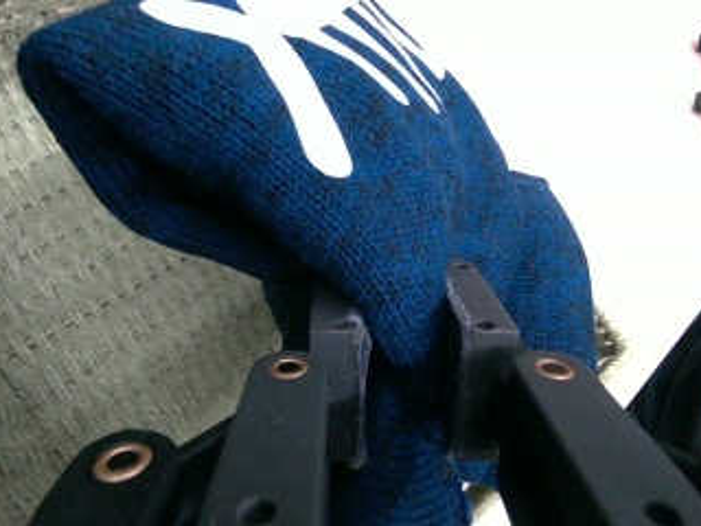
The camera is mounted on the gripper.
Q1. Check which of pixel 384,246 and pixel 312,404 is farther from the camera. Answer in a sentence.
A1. Pixel 384,246 is further away.

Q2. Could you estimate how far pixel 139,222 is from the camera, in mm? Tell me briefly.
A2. About 94 mm.

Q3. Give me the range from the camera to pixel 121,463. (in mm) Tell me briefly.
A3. Looks like 56 mm.

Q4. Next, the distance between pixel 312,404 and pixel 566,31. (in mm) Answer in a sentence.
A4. I get 523 mm.

